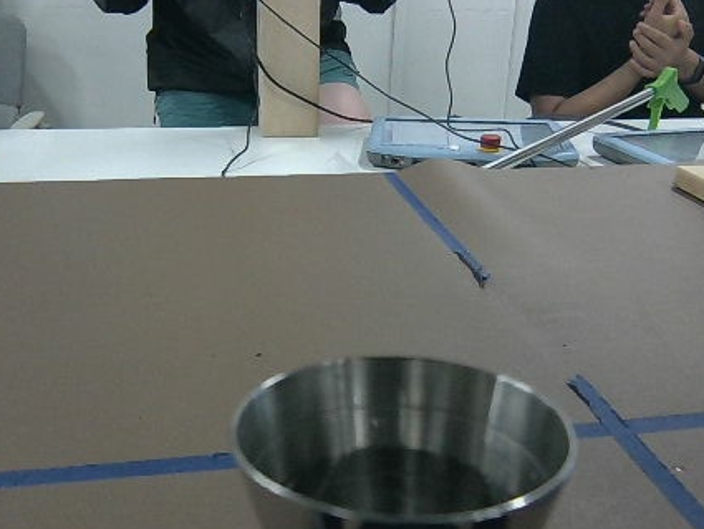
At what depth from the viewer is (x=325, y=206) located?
59.5cm

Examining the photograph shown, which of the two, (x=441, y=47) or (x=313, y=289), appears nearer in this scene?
(x=313, y=289)

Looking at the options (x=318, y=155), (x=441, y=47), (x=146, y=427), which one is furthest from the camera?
(x=441, y=47)

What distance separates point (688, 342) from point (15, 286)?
372 millimetres

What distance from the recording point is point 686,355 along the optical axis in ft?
1.285

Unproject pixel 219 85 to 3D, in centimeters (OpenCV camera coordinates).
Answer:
(-27.1, -36.6, 156.5)

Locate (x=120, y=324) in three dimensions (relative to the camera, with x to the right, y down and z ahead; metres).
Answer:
(-0.122, 0.031, 0.401)

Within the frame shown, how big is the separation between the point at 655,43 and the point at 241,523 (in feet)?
4.538

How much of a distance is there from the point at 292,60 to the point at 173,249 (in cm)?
79.3

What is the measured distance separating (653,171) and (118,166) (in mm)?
709

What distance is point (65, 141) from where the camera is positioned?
1205 millimetres

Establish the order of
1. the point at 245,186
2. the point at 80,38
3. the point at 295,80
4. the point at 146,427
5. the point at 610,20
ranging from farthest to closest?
the point at 80,38
the point at 610,20
the point at 295,80
the point at 245,186
the point at 146,427

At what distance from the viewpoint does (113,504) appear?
10.71 inches

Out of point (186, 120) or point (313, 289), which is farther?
point (186, 120)

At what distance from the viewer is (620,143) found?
45.25 inches

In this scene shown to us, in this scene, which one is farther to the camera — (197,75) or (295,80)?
(197,75)

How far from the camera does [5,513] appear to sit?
266 mm

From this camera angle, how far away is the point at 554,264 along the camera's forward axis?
500 mm

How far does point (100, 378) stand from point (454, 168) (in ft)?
1.413

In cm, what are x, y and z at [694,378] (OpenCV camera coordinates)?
(16.2, 5.4, 36.9)

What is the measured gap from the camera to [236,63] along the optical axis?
60.98 inches

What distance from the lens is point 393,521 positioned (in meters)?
0.152

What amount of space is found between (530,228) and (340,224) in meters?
0.138
